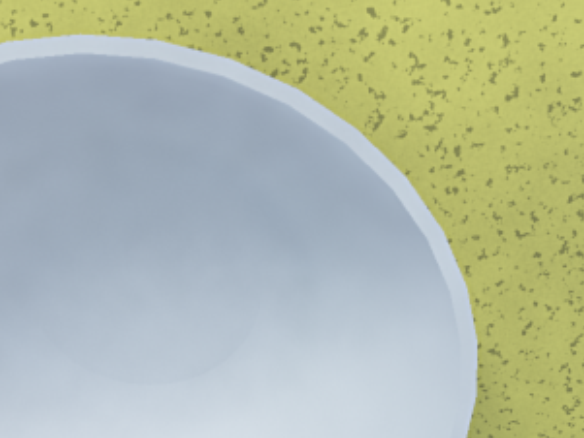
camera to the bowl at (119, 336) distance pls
22.6 cm.
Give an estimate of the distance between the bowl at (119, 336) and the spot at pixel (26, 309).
2.3 cm.
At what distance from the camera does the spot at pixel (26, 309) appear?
22.2 cm.
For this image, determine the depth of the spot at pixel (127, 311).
22.3 cm.
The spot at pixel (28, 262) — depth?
21.7 cm.
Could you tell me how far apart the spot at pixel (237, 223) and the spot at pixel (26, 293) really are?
5.4 cm.
